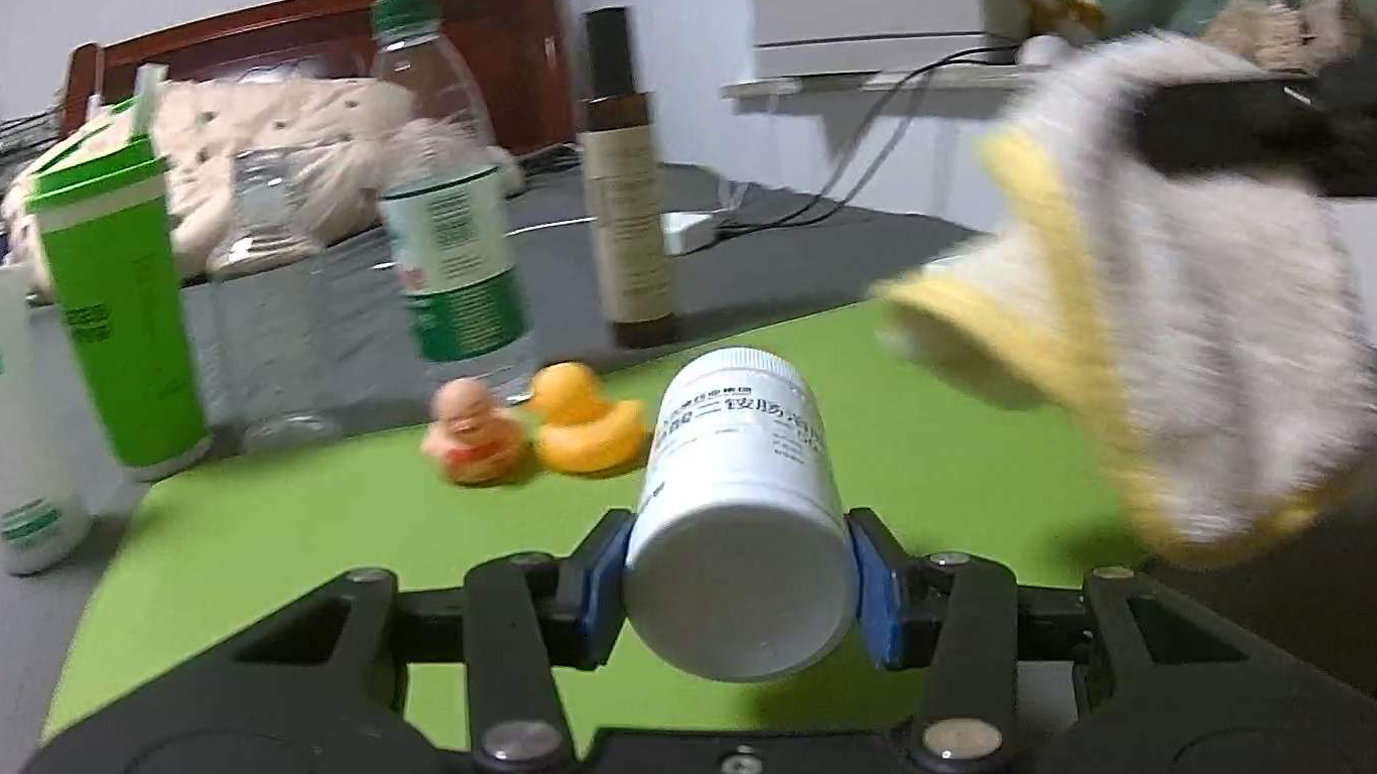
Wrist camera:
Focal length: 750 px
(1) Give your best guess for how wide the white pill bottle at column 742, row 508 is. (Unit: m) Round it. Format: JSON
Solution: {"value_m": 0.04}
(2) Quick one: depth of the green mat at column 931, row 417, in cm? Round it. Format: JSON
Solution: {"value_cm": 32}
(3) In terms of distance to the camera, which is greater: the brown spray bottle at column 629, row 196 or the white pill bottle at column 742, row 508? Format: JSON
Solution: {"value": "brown spray bottle"}
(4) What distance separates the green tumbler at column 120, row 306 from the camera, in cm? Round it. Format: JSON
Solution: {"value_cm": 27}
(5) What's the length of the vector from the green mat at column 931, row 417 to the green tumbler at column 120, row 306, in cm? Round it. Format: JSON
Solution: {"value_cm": 39}
